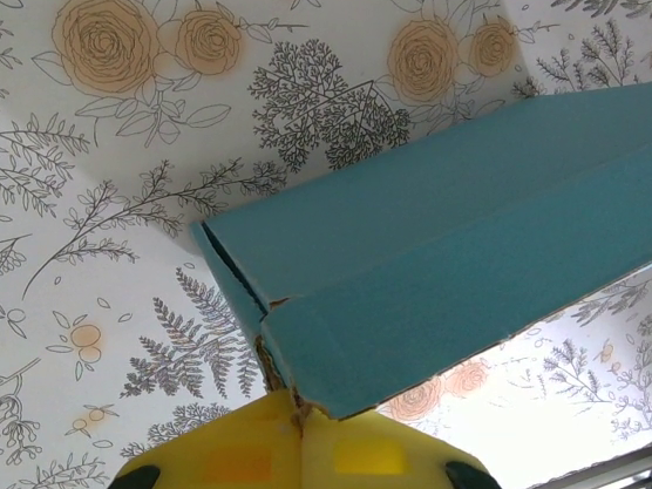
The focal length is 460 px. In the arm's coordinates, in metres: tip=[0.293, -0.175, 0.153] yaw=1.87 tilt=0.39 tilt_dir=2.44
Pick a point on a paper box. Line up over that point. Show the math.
Paper box: pixel (365, 279)
Spot straight below the gripper: (206, 253)
Error right in the image: about 0.017 m
Error up in the image: about 0.024 m, after correcting for the viewing angle (in raw pixels, the point is below the landing spot)
Image right, in the arm's axes = (cos(yaw), sin(yaw)) = (cos(1.87), sin(1.87)) = (-0.295, 0.956)
Image up, in the arm's axes = (-sin(yaw), cos(yaw)) = (-0.956, -0.295)
Move = error right * image right + error up * image up = 0.017 * (-0.295, 0.956) + 0.024 * (-0.956, -0.295) = (-0.028, 0.009) m
Target = tip + move = (0.293, -0.175) + (-0.028, 0.009) = (0.265, -0.166) m
Length of the move = sqrt((-0.028)^2 + 0.009^2) = 0.029 m
Lined up already (within 0.02 m)? 0.029 >= 0.02, so no
